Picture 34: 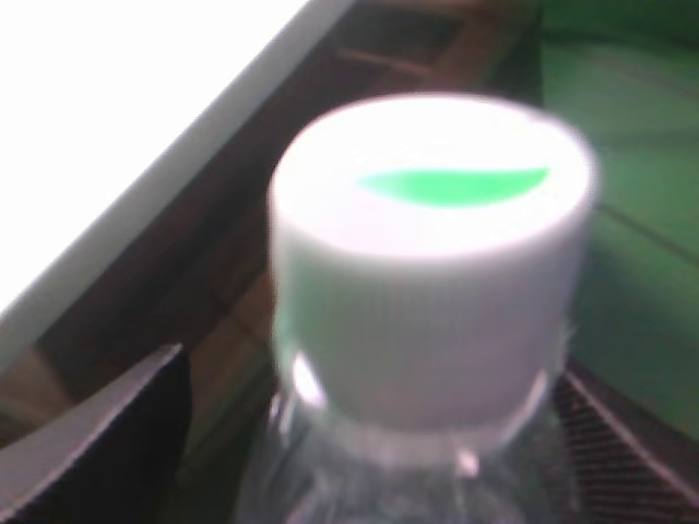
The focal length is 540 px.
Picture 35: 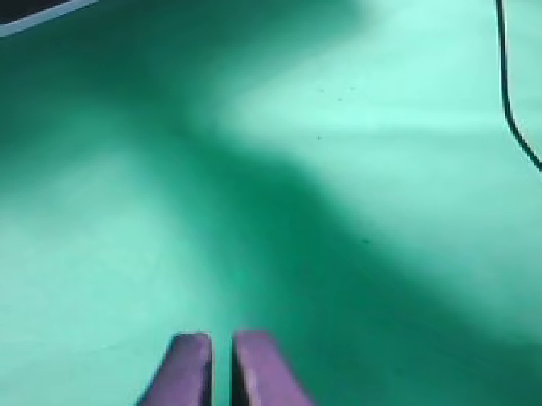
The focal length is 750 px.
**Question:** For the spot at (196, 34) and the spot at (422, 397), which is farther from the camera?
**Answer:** spot at (196, 34)

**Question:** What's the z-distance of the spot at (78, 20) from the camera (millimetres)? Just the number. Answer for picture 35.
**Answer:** 600

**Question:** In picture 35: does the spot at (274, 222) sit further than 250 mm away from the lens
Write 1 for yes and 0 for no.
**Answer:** 1

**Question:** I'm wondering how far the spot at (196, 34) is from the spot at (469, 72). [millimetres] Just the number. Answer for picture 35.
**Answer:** 226

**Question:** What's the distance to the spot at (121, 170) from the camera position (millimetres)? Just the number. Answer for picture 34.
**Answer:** 180

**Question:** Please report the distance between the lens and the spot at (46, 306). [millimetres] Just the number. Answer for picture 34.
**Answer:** 169

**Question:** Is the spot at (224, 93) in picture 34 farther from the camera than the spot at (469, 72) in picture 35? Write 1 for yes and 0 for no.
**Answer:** 0

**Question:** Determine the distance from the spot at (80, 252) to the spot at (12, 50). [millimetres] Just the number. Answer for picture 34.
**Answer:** 114

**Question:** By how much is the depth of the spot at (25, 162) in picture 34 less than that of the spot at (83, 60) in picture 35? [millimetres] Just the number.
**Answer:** 382

